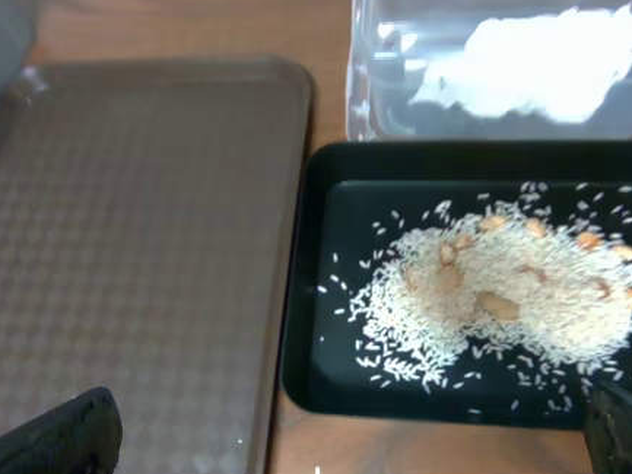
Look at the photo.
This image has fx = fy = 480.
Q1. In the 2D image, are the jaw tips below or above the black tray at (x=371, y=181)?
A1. Below.

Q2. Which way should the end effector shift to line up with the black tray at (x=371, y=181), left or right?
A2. Right.

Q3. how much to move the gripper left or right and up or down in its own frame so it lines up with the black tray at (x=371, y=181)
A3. Right: 0.8 inches, then down: 1.2 inches.

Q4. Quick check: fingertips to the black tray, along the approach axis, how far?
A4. About 11.2 inches.

